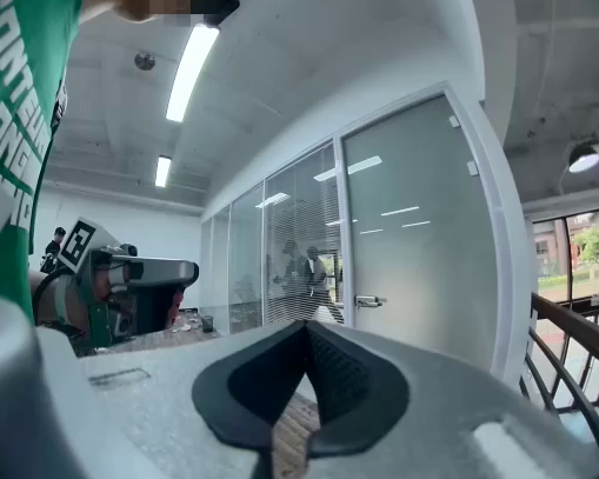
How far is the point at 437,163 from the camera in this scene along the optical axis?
848mm

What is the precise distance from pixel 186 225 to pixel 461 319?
18.397 feet

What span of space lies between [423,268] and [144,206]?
5.727 meters

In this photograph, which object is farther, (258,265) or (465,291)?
(258,265)

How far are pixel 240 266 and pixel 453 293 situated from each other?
96.83 inches

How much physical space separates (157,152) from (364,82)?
14.186 ft

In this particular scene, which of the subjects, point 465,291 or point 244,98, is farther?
point 244,98

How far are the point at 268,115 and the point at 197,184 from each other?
3121mm

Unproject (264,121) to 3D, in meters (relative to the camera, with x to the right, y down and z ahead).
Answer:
(-0.582, -1.876, 2.487)

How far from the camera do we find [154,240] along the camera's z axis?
12.836ft

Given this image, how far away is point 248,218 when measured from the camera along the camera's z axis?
2.463 m

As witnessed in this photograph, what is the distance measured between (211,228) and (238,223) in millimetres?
1535

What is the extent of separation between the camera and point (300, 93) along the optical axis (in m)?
1.854

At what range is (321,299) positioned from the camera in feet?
4.614

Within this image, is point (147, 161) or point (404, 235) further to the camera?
point (147, 161)

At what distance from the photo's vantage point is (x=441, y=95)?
77.2 cm

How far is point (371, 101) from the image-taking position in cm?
114.0

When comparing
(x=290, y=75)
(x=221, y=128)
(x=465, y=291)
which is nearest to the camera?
(x=465, y=291)

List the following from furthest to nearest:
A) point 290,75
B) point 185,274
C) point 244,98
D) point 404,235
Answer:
1. point 244,98
2. point 290,75
3. point 404,235
4. point 185,274

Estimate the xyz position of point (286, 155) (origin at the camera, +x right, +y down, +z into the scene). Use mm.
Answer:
(-154, -955, 1902)

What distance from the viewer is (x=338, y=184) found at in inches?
53.21

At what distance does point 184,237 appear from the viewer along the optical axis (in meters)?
4.416

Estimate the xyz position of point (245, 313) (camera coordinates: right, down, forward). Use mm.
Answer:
(-756, 1034, 2339)
